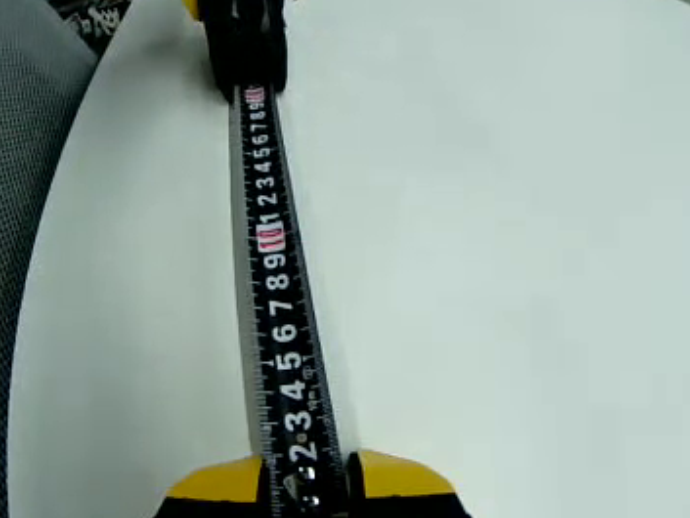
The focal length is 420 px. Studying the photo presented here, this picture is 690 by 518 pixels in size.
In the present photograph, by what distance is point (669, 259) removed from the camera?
0.569ft

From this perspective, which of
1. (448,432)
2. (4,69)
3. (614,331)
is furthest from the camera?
(4,69)

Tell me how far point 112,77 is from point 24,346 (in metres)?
0.214

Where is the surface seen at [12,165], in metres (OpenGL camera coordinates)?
(-0.207, 0.060, -0.193)

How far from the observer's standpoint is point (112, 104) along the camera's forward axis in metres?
0.233

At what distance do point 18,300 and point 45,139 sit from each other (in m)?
0.121

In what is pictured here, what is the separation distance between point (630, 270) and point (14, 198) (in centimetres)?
34.8

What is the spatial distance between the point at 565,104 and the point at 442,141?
0.366 feet

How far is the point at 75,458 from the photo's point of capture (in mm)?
118

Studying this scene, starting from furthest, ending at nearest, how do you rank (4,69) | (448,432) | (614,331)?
(4,69), (614,331), (448,432)

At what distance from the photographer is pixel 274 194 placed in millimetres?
171

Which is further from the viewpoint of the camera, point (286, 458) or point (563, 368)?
point (563, 368)

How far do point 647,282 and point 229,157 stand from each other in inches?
8.68

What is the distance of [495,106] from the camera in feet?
0.755

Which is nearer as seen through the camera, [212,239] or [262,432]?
[262,432]

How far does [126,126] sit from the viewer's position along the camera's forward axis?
0.219 metres

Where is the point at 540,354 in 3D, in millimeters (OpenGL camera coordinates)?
(77, -37, -147)

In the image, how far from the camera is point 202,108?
0.225m

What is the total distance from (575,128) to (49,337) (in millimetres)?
310

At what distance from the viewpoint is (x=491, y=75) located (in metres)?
0.250

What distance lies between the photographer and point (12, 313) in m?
0.173

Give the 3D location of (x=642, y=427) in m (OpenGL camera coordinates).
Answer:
(0.125, -0.069, -0.129)

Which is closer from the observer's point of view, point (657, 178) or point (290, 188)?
point (290, 188)
